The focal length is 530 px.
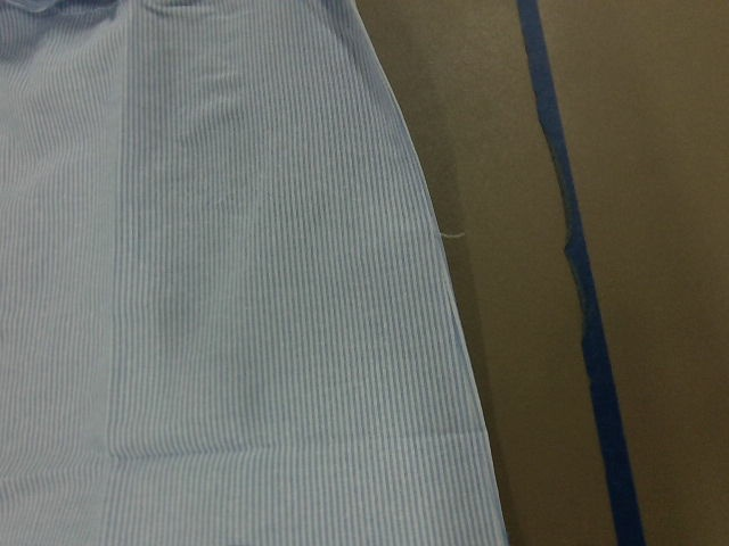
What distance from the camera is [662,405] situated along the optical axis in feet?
0.684

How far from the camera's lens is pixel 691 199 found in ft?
0.745

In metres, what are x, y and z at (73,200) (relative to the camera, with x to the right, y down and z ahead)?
(-0.147, -0.036, 0.265)

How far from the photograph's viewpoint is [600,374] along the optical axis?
0.214 meters

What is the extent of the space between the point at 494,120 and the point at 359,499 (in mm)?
179

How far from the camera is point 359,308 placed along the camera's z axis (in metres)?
0.230

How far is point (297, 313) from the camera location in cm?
23.3

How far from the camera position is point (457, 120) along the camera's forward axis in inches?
9.88

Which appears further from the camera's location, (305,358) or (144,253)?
(144,253)

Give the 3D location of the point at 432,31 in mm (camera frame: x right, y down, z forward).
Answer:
(33, -121, 265)

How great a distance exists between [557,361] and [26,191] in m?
0.272

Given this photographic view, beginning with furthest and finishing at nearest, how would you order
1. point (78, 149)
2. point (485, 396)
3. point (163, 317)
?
point (78, 149) > point (163, 317) > point (485, 396)

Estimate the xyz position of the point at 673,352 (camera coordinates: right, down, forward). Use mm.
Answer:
(124, 33, 213)

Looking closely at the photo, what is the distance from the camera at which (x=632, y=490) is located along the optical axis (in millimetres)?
202

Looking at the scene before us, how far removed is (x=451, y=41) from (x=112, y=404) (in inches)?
9.25

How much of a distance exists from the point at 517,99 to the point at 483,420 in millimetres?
148

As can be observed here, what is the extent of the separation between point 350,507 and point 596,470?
0.098 meters

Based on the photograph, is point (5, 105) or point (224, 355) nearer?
point (224, 355)

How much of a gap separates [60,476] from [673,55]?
13.28 inches

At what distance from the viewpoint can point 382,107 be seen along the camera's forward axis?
0.251 meters

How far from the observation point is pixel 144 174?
0.261 meters

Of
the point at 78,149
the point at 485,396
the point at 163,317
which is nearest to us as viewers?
the point at 485,396
